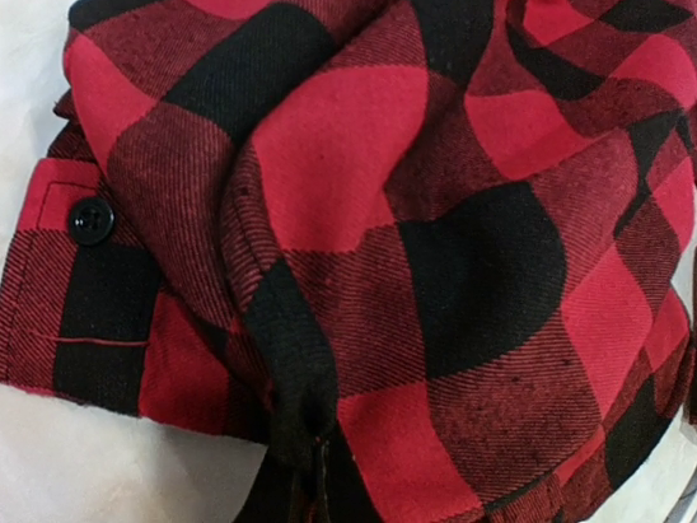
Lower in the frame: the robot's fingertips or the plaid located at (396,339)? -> The robot's fingertips are lower in the frame.
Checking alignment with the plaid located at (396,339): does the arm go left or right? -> That's right.
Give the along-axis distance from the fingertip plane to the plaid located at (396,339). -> Close to 0.3 in.
